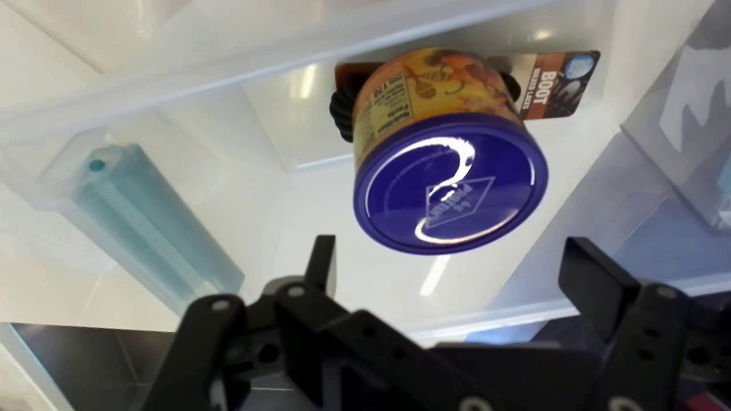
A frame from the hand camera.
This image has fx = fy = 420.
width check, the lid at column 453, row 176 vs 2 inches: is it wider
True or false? True
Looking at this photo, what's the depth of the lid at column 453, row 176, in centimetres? The lid at column 453, row 176 is at a depth of 17.4 centimetres.
